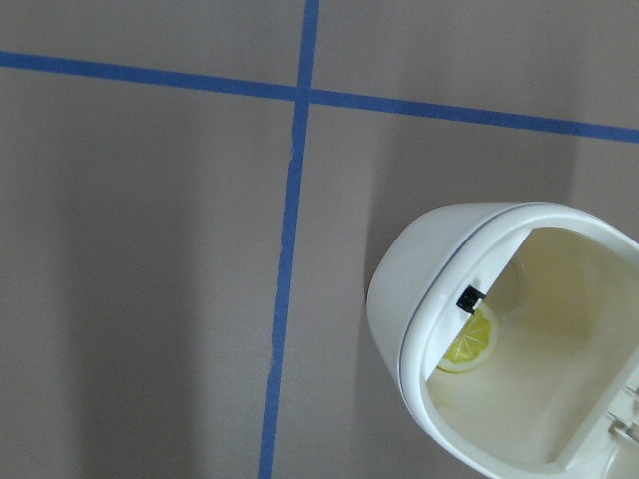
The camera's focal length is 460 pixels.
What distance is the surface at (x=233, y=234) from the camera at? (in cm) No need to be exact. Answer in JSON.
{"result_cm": 33}

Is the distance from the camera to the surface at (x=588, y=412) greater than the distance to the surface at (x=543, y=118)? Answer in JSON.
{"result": false}

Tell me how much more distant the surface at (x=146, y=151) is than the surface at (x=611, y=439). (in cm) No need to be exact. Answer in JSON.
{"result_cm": 8}

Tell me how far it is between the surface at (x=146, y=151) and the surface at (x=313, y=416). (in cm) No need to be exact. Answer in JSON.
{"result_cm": 23}

